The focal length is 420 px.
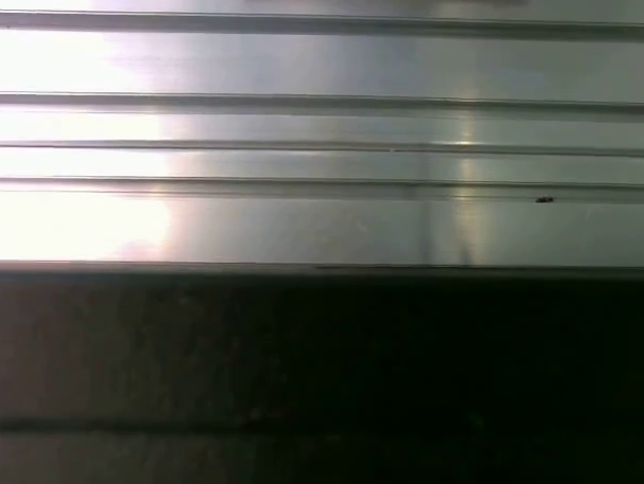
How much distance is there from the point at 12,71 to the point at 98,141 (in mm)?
52

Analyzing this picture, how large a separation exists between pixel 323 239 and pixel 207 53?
0.105 metres

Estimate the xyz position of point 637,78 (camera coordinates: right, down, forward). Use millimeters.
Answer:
(155, -80, 204)

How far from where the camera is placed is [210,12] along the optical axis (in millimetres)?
200

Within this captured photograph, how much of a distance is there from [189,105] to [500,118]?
15.0 cm

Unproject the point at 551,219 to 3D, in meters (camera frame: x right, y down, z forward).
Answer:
(0.113, -0.011, 0.206)

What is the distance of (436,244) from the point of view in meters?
0.205

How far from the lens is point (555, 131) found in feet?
0.670

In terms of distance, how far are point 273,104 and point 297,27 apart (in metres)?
0.039

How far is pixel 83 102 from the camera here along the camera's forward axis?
200 mm

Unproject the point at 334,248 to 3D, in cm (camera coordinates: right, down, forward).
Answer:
(0.6, 0.3, 20.5)

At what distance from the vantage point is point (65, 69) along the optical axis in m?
0.199

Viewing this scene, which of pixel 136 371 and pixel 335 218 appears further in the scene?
pixel 335 218

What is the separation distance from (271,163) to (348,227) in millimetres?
48

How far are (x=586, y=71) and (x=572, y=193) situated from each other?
0.059m

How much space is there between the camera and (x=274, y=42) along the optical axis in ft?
0.656

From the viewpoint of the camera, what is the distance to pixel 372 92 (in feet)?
0.658

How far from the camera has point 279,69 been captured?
20.0cm

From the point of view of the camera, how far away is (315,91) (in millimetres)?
200

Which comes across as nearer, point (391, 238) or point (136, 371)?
point (136, 371)
